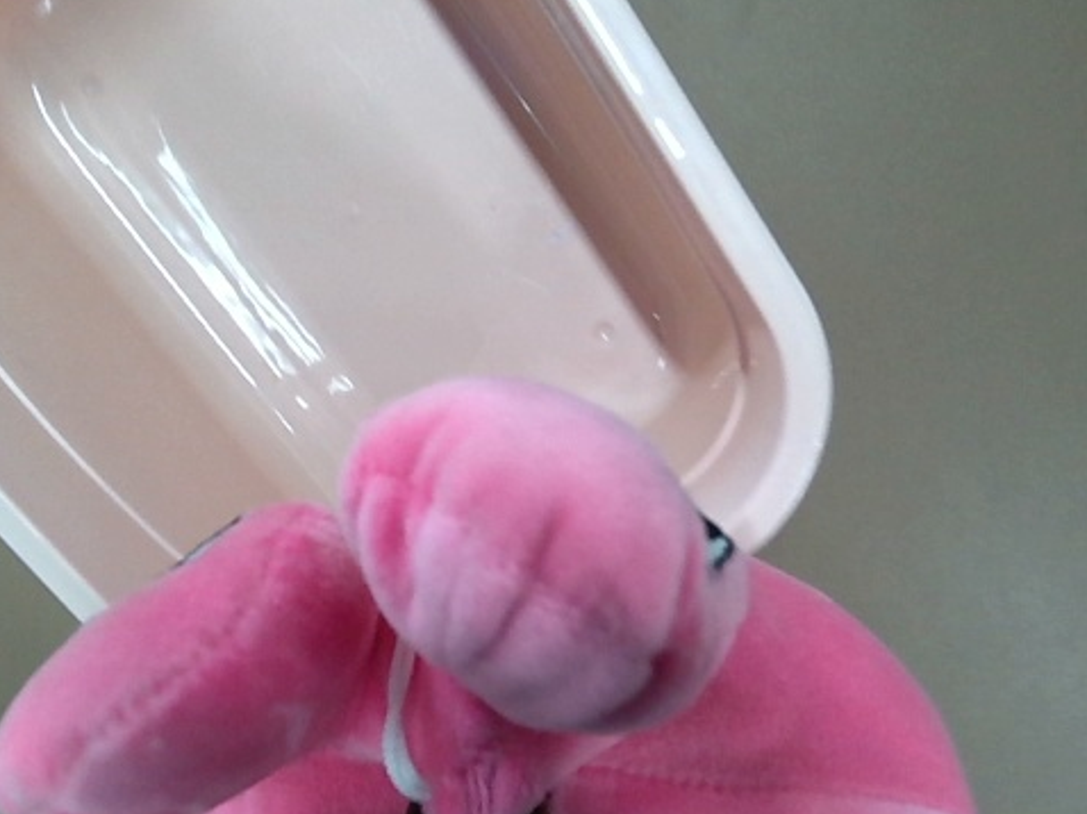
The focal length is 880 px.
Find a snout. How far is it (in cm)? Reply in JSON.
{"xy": [530, 549], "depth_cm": 11.9}
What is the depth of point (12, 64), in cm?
35.3
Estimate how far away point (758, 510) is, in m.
0.258
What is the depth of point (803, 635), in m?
0.161
